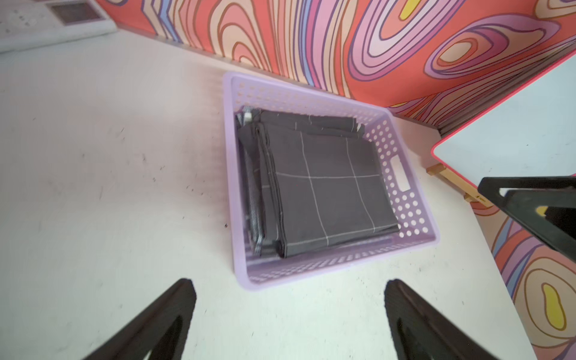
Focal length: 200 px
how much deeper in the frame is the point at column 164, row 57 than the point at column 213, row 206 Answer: 2.2 inches
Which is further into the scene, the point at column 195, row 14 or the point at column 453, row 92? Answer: the point at column 453, row 92
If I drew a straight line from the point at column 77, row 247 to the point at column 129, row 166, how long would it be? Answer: 3.7 inches
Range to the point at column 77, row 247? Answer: 8.1 inches
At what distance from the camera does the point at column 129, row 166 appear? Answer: 9.9 inches
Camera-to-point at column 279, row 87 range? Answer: 12.1 inches
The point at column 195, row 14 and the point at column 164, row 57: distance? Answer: 3.5 inches
